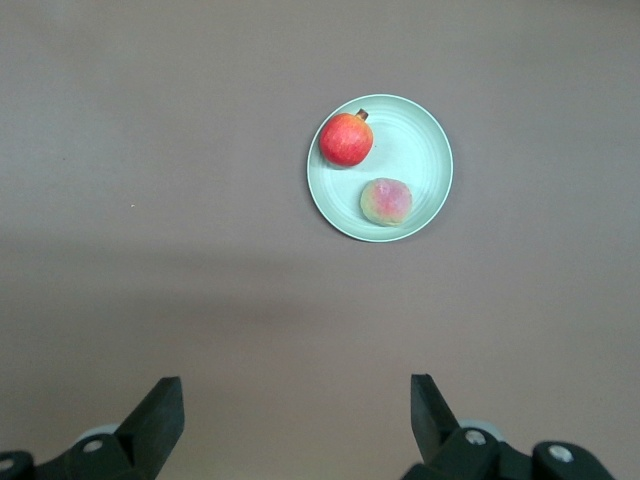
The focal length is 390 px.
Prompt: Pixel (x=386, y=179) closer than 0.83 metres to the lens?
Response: Yes.

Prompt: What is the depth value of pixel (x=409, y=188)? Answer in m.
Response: It's 0.615 metres away.

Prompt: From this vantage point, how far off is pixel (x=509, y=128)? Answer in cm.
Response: About 61.1 centimetres from the camera.

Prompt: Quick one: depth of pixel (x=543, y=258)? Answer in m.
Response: Its depth is about 0.630 metres.

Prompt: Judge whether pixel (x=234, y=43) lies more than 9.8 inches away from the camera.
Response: Yes.

